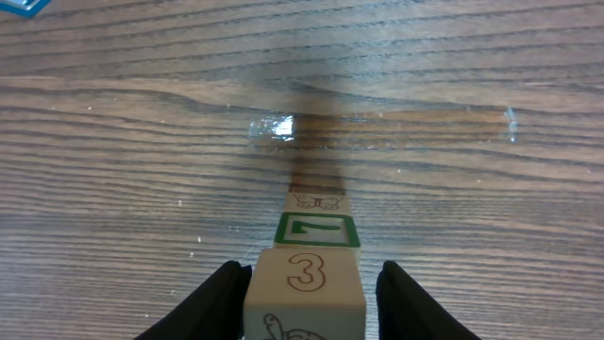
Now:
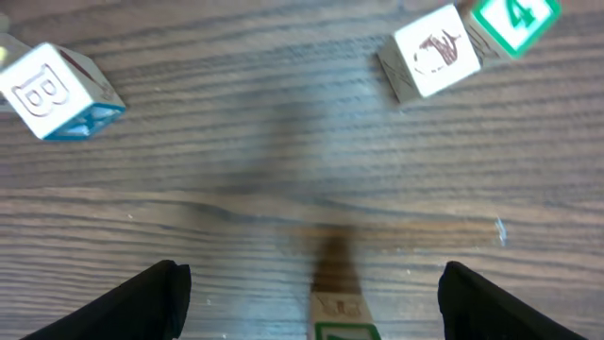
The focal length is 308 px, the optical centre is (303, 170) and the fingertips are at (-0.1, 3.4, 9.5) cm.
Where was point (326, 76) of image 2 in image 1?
out of view
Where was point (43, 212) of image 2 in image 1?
[1, 104]
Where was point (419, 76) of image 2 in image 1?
out of view
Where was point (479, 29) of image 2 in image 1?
out of view
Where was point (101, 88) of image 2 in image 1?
out of view
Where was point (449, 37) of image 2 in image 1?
out of view
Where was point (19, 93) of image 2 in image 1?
out of view
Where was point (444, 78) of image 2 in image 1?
out of view
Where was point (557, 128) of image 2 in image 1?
out of view
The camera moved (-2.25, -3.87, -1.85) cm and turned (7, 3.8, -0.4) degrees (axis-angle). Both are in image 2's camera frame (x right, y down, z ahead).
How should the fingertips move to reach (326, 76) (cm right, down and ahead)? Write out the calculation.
Match in image 1: out of view, so can't triangulate
Depth by eye ≈ 16.2 cm
Right of the camera = (x - centre x) * depth / focal length = (326 - 303) * 16.2 / 308 = 1.2 cm
Down from the camera = (y - centre y) * depth / focal length = (76 - 170) * 16.2 / 308 = -4.9 cm
Offset = (right, down, depth) - fingertips = (1.2, -4.9, 16.2) - (-0.1, 3.4, 9.5) = (1.3, -8.3, 6.7) cm
Between the fingers? no
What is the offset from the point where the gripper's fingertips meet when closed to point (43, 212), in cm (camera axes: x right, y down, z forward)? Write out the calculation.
Match in image 1: (1, 104)
Lens distortion: small
Without the rotation = (1, 104) rotated by (-7, -3.8, 0.4) degrees = (-35, 137)
Parallax in x = -35 - 43 = -78 px
Pixels from centre = -35 - 303 = -338 px
Depth = (focal length * move right - pixels from centre * move ahead) / parallax = (308 * (-2.25) - (-338) * (-1.85)) / (-78) = (-693 - 625.3) / (-78) = -1318.3 / (-78) = 16.9 cm
Right of the camera = (x - centre x) * depth / focal length = (43 - 303) * 16.9 / 308 = -14.3 cm
Down from the camera = (y - centre y) * depth / focal length = (212 - 170) * 16.9 / 308 = 2.3 cm
Offset = (right, down, depth) - fingertips = (-14.3, 2.3, 16.9) - (-0.1, 3.4, 9.5) = (-14.2, -1.1, 7.4) cm
Between the fingers? no
